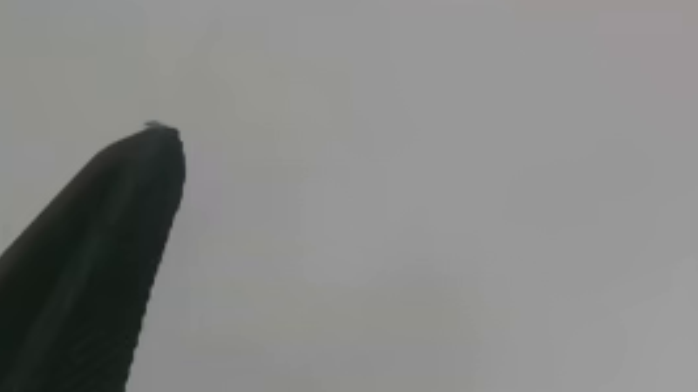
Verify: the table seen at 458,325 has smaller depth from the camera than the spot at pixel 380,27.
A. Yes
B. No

A

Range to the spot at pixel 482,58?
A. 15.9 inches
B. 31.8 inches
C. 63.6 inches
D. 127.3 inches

A

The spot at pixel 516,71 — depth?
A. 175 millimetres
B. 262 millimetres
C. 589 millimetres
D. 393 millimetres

D

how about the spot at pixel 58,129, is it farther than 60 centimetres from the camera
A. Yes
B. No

B

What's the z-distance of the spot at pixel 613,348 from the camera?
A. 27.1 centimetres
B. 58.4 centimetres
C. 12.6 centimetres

A

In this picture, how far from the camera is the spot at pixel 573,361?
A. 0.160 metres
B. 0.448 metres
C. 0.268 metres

C

